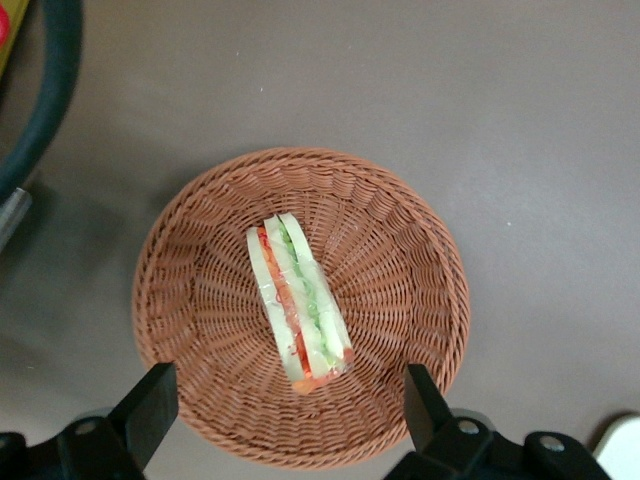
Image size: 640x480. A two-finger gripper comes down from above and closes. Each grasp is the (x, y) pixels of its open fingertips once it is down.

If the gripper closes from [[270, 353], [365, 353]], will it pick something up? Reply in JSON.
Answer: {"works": true}

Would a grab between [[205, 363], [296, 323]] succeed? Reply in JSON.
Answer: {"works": false, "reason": "finger_hits_object"}

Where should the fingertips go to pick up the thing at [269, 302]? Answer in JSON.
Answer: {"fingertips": [[261, 353], [356, 304]]}

